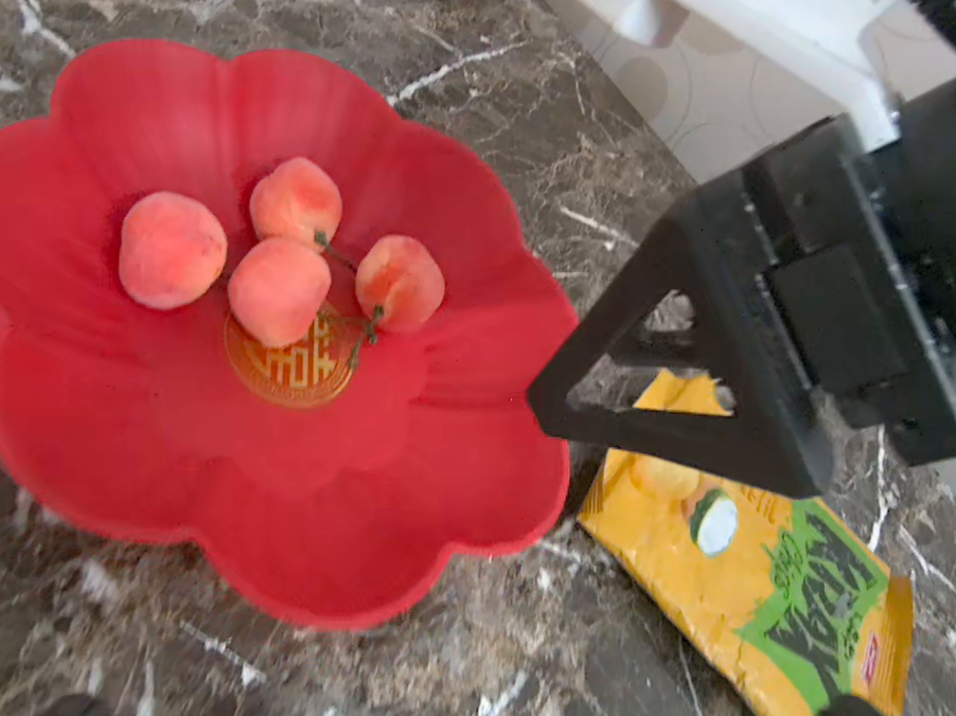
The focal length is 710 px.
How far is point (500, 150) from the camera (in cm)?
48.7
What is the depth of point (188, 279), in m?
0.283
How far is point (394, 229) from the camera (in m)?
0.372
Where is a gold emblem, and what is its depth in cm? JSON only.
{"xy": [296, 377], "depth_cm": 31.6}
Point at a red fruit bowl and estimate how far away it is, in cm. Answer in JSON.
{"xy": [332, 479], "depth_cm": 29.8}
